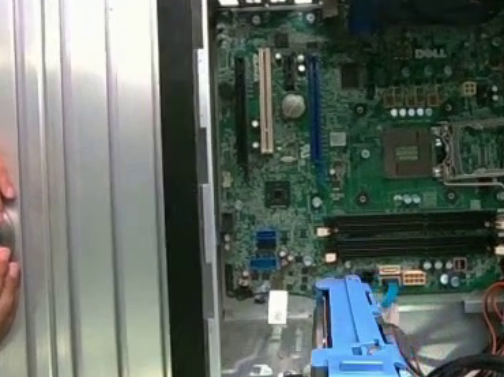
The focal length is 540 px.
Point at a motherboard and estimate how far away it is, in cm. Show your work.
Position in the image: (369, 151)
Edges: (366, 32), (372, 284)
Size in the image = √((372 - 366)² + (284 - 32)²) = 252 px
Physical size ≈ 21.1 cm
Depth = focal length × physical size / size in the image = 540 × 21.1 / 252 = 45.2 cm
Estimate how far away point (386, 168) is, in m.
0.454
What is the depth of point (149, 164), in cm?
47.2
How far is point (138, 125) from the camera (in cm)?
47.2
